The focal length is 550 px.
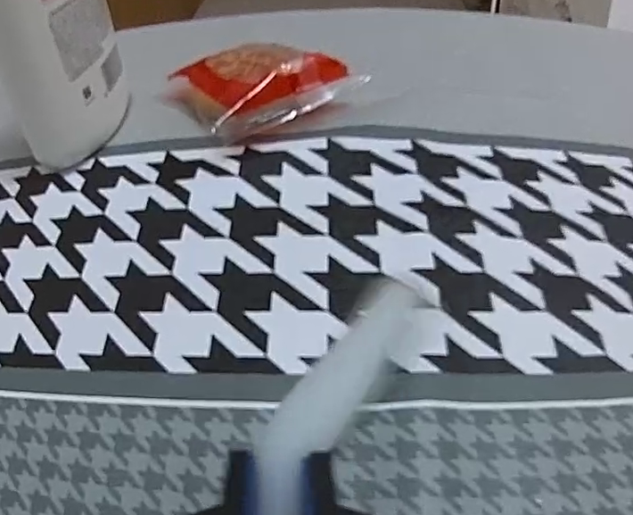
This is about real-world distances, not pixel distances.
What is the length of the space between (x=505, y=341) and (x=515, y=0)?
1821 mm

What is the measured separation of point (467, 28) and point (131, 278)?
26.6 centimetres

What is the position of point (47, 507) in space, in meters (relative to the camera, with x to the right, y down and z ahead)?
(-0.075, 0.068, 0.128)

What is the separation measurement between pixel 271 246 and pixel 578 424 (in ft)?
0.386

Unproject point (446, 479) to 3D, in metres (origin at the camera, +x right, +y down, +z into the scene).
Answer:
(0.035, 0.057, 0.131)

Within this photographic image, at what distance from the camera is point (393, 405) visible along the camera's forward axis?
5.81 inches

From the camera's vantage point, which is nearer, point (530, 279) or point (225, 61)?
point (530, 279)

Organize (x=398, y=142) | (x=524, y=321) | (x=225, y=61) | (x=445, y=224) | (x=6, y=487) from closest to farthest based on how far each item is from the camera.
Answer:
1. (x=6, y=487)
2. (x=524, y=321)
3. (x=445, y=224)
4. (x=398, y=142)
5. (x=225, y=61)

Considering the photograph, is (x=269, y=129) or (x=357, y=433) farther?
(x=269, y=129)

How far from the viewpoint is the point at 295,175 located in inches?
8.67

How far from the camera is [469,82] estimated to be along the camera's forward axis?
0.273 m

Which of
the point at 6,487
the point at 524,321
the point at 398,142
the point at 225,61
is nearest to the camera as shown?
the point at 6,487

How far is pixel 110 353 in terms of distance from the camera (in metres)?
0.164

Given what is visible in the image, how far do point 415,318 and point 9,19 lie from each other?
192mm

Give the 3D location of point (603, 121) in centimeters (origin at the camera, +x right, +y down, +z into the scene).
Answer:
(14.8, -7.4, 25.0)

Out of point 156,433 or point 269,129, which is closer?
point 156,433

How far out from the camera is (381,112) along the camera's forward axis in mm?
251

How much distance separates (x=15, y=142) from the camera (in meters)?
0.264

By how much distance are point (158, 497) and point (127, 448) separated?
0.019 metres

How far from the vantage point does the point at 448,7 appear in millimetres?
2322

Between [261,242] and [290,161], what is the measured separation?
47 mm

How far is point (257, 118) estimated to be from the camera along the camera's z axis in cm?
22.6

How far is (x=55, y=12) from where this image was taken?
192 mm
